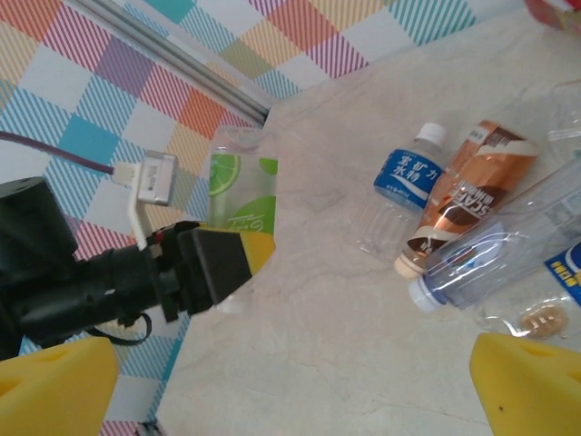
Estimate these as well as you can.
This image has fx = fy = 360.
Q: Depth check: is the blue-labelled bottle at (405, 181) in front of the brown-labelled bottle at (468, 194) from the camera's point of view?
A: no
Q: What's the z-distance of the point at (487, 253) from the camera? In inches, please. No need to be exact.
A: approx. 11 inches
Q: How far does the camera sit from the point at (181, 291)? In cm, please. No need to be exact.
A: approx. 27 centimetres
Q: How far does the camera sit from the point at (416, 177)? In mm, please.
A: approx. 363 millimetres
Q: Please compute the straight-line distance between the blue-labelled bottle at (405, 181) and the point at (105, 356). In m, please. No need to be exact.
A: approx. 0.33 metres
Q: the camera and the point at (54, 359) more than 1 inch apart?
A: yes
